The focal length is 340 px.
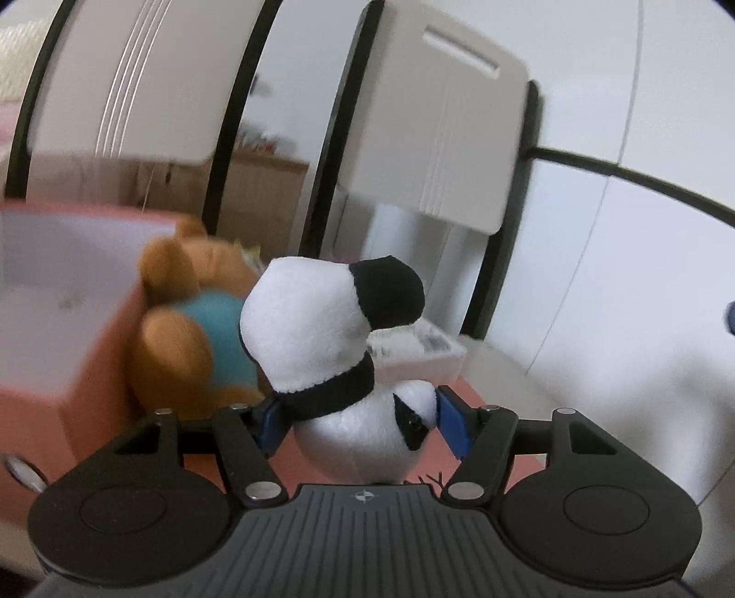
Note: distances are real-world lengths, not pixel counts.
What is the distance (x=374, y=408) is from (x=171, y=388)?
9.9cm

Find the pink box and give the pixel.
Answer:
(60,295)

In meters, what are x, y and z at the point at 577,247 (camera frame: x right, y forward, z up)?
(0.320, 0.442, 0.093)

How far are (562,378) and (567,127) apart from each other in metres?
0.42

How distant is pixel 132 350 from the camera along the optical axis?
0.466ft

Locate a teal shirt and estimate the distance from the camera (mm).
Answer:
(228, 337), 175 mm

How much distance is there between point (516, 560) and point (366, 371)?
86 millimetres

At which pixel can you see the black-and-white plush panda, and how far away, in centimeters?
(336, 350), 11.4 centimeters

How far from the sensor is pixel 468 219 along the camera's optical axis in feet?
1.69

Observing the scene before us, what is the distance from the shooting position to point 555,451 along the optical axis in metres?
0.07

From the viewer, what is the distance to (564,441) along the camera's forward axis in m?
0.07

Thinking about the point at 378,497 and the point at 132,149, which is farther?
the point at 132,149

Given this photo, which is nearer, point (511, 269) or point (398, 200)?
point (398, 200)

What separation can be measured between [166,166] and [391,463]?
83.7 centimetres

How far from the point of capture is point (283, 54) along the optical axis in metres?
1.01

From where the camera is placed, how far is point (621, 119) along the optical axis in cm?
35.5

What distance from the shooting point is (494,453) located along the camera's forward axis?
74 mm

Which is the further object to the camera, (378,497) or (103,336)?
(103,336)

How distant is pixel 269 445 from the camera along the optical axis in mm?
102

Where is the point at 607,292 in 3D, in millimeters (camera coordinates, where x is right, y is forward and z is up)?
(337, 392, 24)
